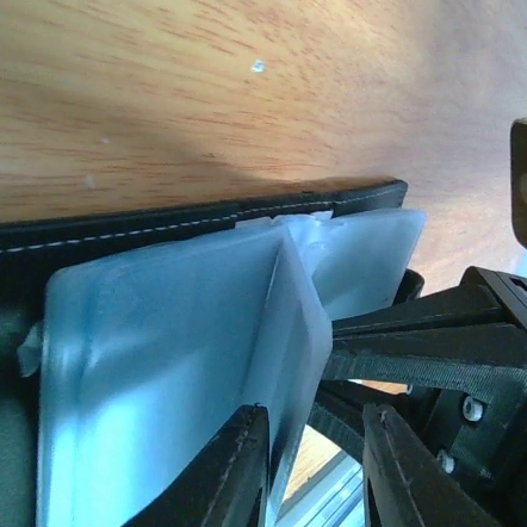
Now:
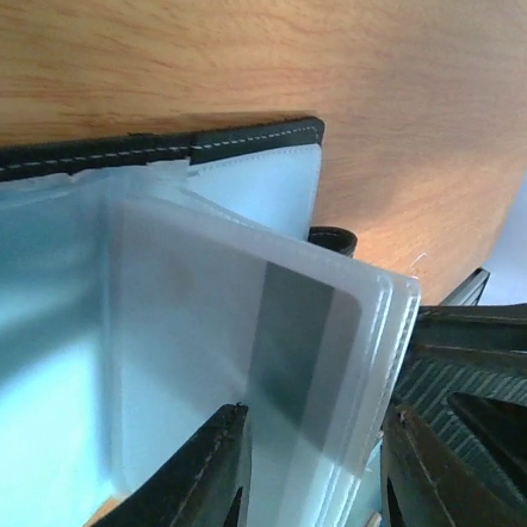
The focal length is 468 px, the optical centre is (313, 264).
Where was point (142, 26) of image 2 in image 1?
[324, 122]
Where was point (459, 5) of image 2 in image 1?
[504, 94]
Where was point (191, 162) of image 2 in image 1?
[333, 214]
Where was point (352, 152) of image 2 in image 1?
[418, 208]
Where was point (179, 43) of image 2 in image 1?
[339, 131]
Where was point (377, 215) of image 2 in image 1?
[426, 260]
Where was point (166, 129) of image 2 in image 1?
[319, 189]
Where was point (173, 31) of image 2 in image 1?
[338, 124]
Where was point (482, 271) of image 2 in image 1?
hidden
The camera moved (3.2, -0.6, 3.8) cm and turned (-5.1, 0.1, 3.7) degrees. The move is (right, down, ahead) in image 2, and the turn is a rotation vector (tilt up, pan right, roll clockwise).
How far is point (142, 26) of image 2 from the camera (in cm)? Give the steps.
In image 1: (324, 122)
Lens distortion: small
With the camera's turn undone = (324, 122) rotated by (5.1, -0.1, -3.7) degrees = (313, 75)
Parallax in x = 313 - 142 = 171 px
Pixels from centre = 313 - 313 = 0 px
Depth = (focal length * move right - pixels from centre * move ahead) / parallax = (468 * 3.2 - 0 * 3.8) / 171 = (1497.6 - 0) / 171 = 1497.6 / 171 = 8.8 cm
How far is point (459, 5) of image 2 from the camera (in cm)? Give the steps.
In image 1: (504, 94)
Lens distortion: small
With the camera's turn undone = (504, 94) rotated by (5.1, -0.1, -3.7) degrees = (497, 33)
Parallax in x = 497 - 459 = 38 px
Pixels from centre = 497 - 313 = 184 px
Depth = (focal length * move right - pixels from centre * move ahead) / parallax = (468 * 3.2 - 184 * 3.8) / 38 = (1497.6 - 699.2) / 38 = 798.4 / 38 = 21.0 cm
